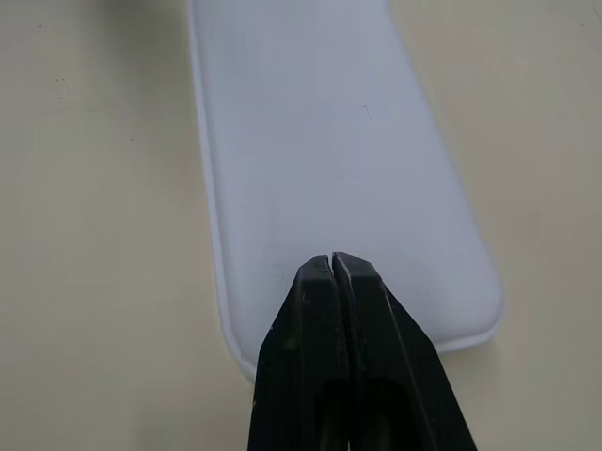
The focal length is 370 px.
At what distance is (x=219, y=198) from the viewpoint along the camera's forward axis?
0.407 ft

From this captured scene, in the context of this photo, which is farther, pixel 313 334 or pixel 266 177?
pixel 266 177

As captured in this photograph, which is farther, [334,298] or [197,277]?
[197,277]

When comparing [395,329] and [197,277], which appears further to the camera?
[197,277]

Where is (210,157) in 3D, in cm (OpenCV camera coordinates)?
(-3.2, -2.6, 13.5)

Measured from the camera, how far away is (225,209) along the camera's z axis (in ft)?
0.396

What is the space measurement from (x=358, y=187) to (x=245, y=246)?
4.4cm

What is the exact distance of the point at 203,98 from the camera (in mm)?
151

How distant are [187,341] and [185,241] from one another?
1.31 inches

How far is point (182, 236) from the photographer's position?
0.128 metres

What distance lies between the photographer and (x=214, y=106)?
0.467 ft

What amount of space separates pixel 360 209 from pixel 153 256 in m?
0.073

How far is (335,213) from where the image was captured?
12.0cm

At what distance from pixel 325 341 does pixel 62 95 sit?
0.530 feet

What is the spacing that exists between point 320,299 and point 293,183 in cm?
6.0

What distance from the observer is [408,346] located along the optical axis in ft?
0.208

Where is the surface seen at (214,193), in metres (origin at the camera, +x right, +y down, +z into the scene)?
(-0.028, -0.012, 0.127)

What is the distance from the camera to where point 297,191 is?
0.400 ft

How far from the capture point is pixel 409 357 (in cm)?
6.1

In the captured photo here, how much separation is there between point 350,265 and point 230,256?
46 millimetres

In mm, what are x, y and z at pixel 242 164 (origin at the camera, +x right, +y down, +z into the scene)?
(-19, -21, 125)
